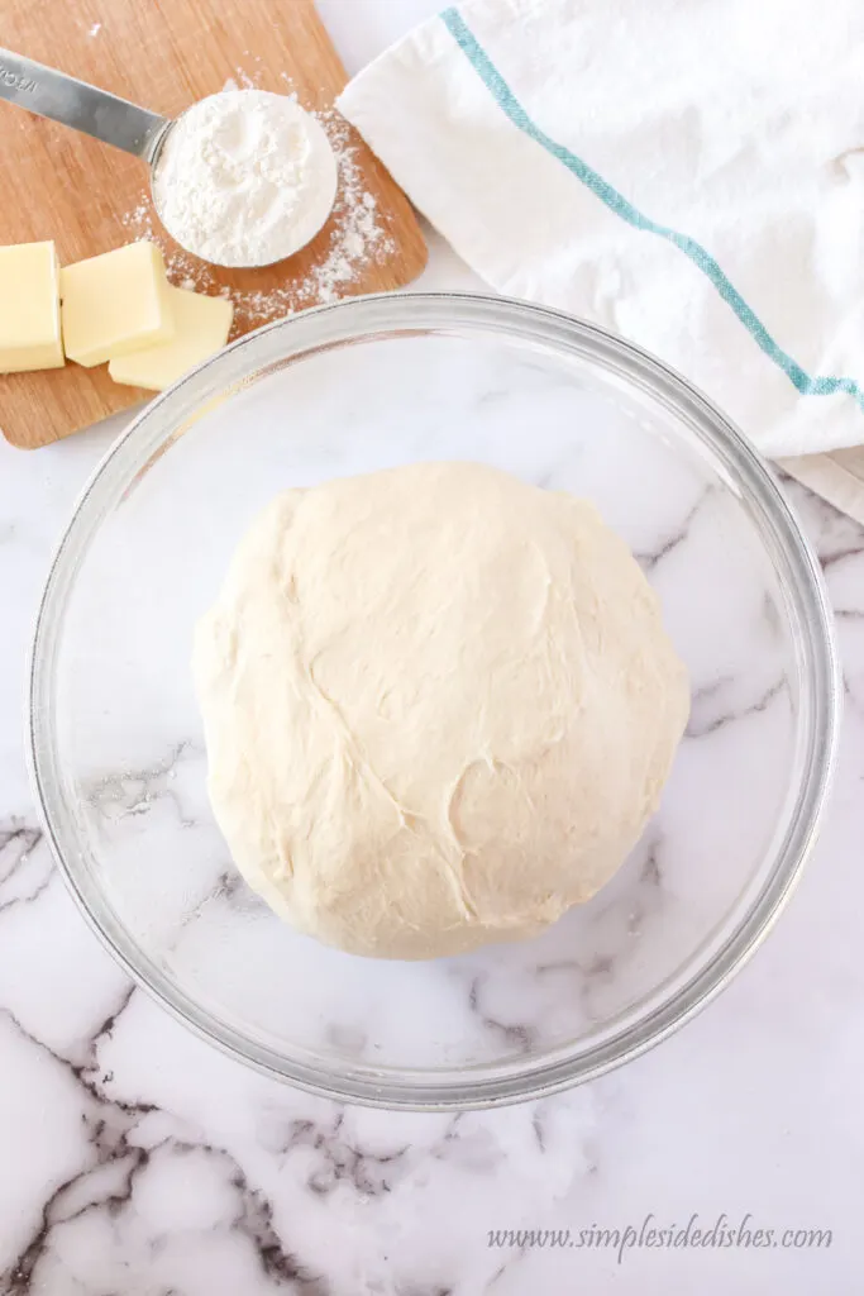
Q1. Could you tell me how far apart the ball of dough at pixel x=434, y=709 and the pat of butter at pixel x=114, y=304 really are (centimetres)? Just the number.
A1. 17.5

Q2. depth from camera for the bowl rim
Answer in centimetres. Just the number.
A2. 45.4

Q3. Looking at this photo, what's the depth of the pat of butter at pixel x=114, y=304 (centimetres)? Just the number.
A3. 45.2

